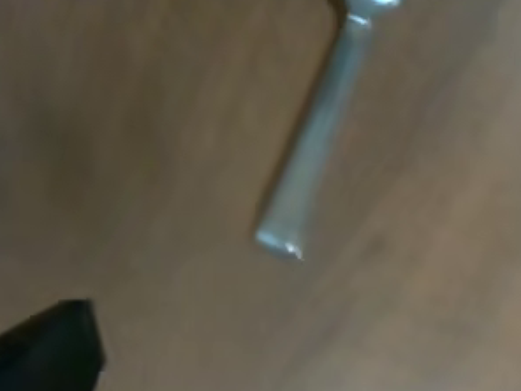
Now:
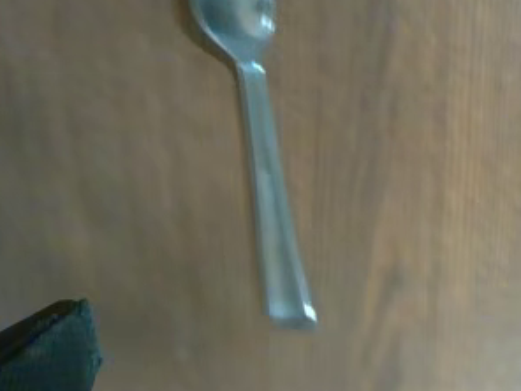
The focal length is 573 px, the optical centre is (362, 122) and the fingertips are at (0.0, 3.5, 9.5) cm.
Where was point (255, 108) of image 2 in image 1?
[343, 57]
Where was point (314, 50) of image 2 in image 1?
[411, 34]
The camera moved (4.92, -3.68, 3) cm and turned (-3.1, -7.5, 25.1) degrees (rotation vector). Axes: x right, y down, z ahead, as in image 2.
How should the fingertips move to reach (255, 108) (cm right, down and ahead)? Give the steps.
Match in image 1: (343, 57)
Lens distortion: small
Without the rotation = (343, 57) rotated by (3.1, 7.5, -25.1) degrees = (383, 24)
Parallax in x = 383 - 255 = 128 px
Pixels from centre = 383 - 362 = 21 px
Depth = (focal length * move right - pixels from centre * move ahead) / parallax = (573 * 4.92 - 21 * 3) / 128 = (2819.16 - 63) / 128 = 2756.16 / 128 = 21.5 cm
Right of the camera = (x - centre x) * depth / focal length = (255 - 362) * 21.5 / 573 = -4.0 cm
Down from the camera = (y - centre y) * depth / focal length = (108 - 122) * 21.5 / 573 = -0.5 cm
Offset = (right, down, depth) - fingertips = (-4.0, -0.5, 21.5) - (0.0, 3.5, 9.5) = (-4.0, -4.0, 12.0) cm
Between the fingers? no
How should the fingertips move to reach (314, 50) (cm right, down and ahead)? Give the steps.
Match in image 1: (411, 34)
Lens distortion: small
Without the rotation = (411, 34) rotated by (3.1, 7.5, -25.1) degrees = (436, -28)
Parallax in x = 436 - 314 = 122 px
Pixels from centre = 436 - 362 = 74 px
Depth = (focal length * move right - pixels from centre * move ahead) / parallax = (573 * 4.92 - 74 * 3) / 122 = (2819.16 - 222) / 122 = 2597.16 / 122 = 21.3 cm
Right of the camera = (x - centre x) * depth / focal length = (314 - 362) * 21.3 / 573 = -1.8 cm
Down from the camera = (y - centre y) * depth / focal length = (50 - 122) * 21.3 / 573 = -2.7 cm
Offset = (right, down, depth) - fingertips = (-1.8, -2.7, 21.3) - (0.0, 3.5, 9.5) = (-1.8, -6.2, 11.8) cm
Between the fingers? no
